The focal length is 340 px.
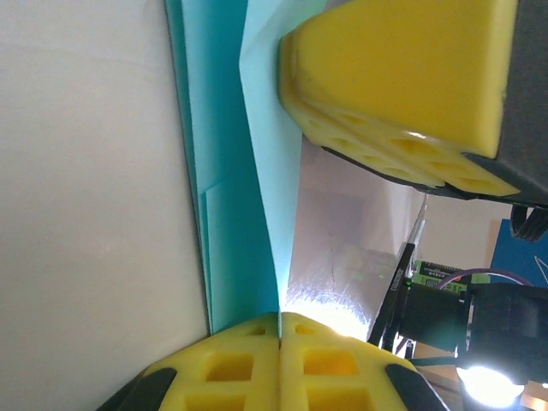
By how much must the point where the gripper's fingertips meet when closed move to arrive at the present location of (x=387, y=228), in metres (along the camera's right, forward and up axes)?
(0.095, 0.195, 0.015)

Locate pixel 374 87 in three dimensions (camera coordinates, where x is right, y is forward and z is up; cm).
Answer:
(1.9, 6.3, 2.2)

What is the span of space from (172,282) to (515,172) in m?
0.072

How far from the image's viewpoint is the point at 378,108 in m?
0.063

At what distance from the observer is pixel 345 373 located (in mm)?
72

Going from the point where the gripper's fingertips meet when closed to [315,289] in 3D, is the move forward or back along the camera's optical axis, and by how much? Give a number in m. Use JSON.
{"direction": "forward", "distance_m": 0.055}

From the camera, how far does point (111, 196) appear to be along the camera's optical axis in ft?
0.174

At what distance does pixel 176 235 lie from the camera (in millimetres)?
67

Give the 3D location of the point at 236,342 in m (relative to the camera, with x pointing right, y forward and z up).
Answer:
(-0.008, 0.074, -0.030)

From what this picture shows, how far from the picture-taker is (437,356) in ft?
1.177

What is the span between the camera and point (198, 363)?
66 mm

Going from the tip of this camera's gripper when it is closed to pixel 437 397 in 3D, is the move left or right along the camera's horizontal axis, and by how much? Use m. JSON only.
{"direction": "right", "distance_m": 0.025}

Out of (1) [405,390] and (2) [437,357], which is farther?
(2) [437,357]

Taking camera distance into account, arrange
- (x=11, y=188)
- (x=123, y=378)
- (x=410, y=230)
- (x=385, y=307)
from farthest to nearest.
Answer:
(x=410, y=230) > (x=385, y=307) > (x=123, y=378) > (x=11, y=188)

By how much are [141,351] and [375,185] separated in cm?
18.4

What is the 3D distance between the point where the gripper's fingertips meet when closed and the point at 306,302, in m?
0.048

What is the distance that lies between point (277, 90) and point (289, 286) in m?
0.073

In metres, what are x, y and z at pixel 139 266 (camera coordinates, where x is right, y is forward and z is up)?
(-0.024, 0.060, -0.011)

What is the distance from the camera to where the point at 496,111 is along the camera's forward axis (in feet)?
0.199

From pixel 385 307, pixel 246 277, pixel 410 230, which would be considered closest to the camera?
pixel 246 277

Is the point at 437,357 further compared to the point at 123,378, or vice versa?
the point at 437,357

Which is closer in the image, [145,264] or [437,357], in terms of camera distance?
[145,264]

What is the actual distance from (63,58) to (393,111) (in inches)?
2.10

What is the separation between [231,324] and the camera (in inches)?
3.34

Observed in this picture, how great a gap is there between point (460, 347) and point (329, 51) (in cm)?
35.8

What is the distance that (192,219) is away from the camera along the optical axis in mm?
69

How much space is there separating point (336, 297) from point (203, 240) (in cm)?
12.7
